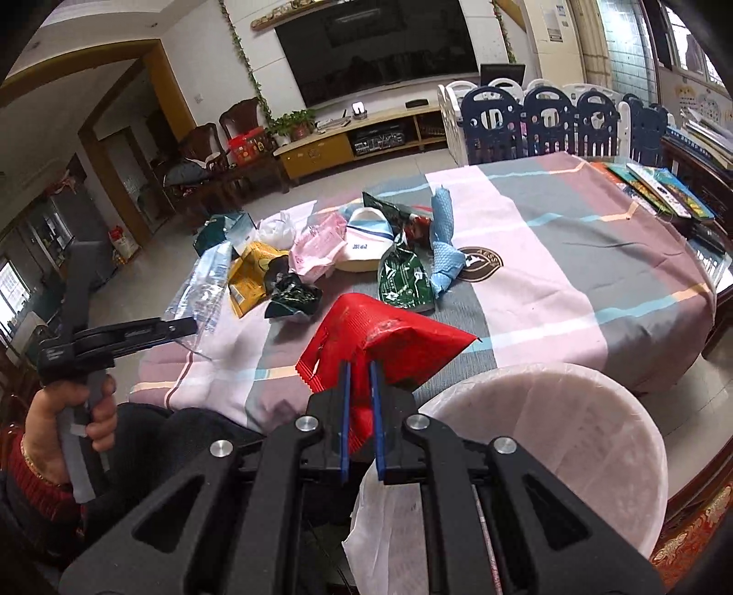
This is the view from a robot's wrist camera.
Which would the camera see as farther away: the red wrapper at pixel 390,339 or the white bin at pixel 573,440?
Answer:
the white bin
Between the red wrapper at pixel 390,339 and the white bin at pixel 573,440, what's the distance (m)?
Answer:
0.277 m
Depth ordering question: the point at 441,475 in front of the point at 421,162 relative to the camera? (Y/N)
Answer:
Y
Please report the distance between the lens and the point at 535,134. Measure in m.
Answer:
1.183 m
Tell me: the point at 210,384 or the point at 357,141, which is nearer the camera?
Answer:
the point at 210,384
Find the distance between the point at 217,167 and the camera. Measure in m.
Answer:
2.235 m
